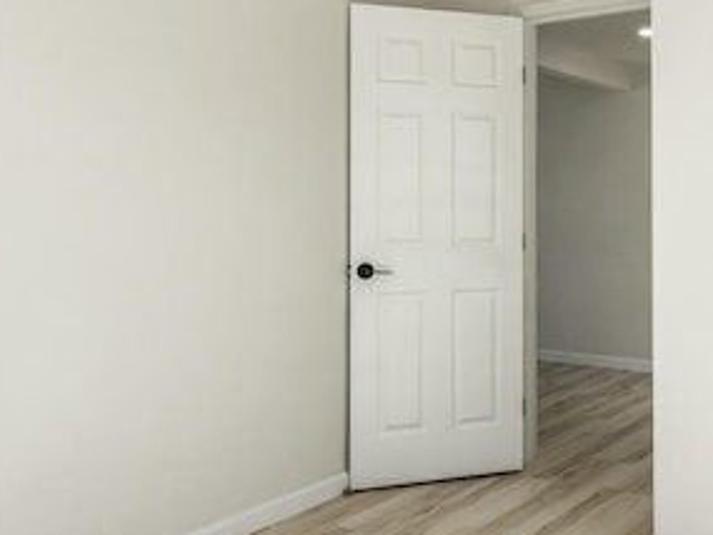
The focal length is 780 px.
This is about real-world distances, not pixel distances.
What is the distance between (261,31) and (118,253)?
3.39 ft

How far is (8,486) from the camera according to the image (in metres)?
2.62

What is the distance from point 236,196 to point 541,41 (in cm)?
283

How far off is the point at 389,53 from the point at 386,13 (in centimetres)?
18

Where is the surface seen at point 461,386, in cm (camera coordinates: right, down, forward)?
(50, 55, 368)

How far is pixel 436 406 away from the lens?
366cm

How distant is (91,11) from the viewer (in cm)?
270

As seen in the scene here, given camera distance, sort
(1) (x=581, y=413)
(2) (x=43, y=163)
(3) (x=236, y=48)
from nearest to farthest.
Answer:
(2) (x=43, y=163) < (3) (x=236, y=48) < (1) (x=581, y=413)

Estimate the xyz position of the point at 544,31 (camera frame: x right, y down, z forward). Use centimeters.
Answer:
(124, -158, 498)

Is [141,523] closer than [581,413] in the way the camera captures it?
Yes

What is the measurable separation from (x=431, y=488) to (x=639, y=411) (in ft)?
6.03

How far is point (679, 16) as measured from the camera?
239 centimetres

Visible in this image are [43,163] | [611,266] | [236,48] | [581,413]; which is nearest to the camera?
[43,163]

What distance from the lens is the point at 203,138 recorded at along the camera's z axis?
3.03 metres

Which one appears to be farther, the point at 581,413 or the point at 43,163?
the point at 581,413

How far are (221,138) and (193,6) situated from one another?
49 centimetres

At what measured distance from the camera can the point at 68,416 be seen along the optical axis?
2.74m

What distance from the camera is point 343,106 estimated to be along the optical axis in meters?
3.52

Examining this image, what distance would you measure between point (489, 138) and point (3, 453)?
221 centimetres

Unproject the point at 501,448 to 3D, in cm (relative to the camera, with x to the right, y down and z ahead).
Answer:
(70, 85, 372)

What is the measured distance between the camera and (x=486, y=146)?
11.8ft

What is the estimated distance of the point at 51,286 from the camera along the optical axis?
8.77 ft

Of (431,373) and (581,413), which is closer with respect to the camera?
(431,373)
